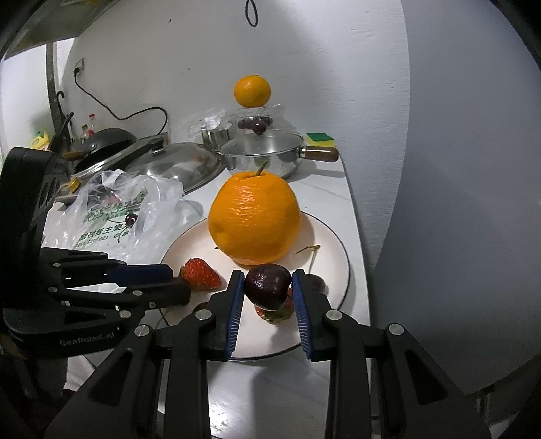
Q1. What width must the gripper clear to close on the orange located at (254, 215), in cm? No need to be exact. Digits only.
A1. 8

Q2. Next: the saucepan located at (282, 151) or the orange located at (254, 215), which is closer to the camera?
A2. orange

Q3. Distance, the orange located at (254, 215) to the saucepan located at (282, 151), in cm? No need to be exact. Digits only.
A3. 21

